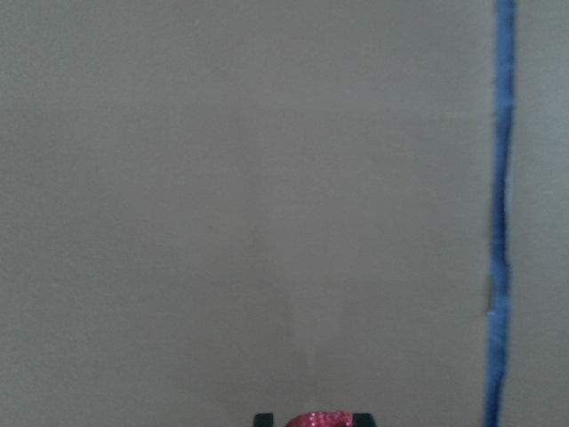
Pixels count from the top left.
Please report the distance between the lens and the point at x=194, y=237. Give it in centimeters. 19.6
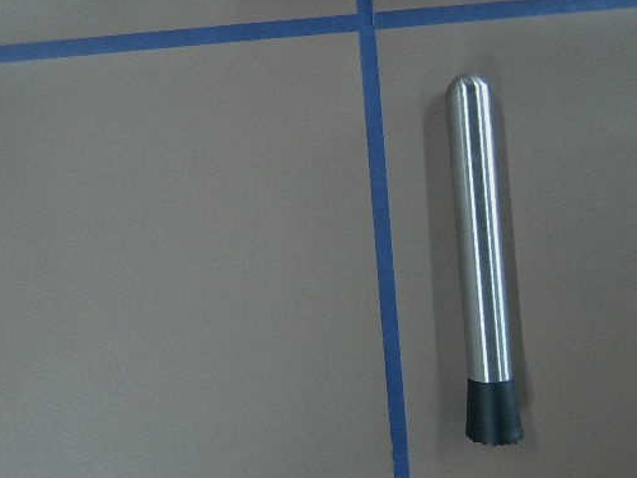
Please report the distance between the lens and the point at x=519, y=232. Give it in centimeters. 35.4
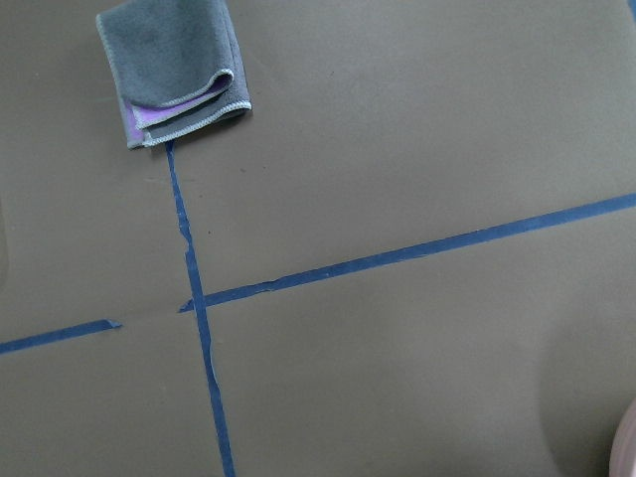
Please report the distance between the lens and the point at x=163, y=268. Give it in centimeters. 40.3
